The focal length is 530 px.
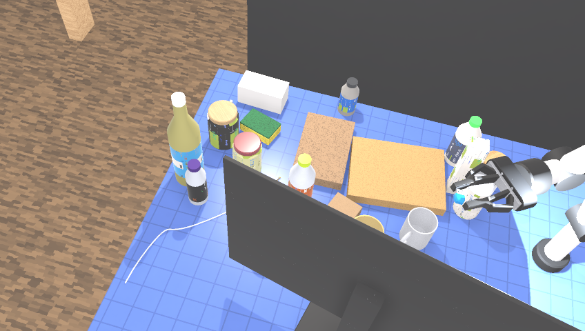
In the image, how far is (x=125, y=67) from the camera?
278.2 cm

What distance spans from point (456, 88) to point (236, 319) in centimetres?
113.7

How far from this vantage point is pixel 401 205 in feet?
4.494

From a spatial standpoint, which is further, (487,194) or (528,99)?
(528,99)

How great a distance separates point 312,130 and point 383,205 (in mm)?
286

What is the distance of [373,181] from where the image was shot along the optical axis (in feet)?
4.561

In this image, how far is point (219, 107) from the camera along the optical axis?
1381 mm

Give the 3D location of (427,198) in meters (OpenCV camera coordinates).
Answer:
(0.346, 0.084, 1.372)

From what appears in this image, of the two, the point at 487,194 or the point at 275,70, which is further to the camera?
the point at 275,70

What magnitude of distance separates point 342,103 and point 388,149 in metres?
0.191

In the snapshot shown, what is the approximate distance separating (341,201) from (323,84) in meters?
0.774

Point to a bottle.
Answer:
(462,139)

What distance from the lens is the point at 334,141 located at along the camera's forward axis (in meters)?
1.459

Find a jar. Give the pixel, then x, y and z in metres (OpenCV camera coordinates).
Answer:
[248,149], at (-0.109, -0.038, 1.313)

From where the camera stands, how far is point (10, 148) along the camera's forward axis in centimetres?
244.2

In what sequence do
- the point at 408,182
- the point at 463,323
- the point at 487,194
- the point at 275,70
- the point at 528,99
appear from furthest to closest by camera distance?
the point at 275,70 > the point at 528,99 > the point at 408,182 > the point at 487,194 > the point at 463,323

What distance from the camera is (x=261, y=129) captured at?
4.791ft

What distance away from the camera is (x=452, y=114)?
1.958 meters

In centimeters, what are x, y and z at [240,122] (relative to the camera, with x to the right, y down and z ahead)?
(-14.3, -11.9, 147.1)
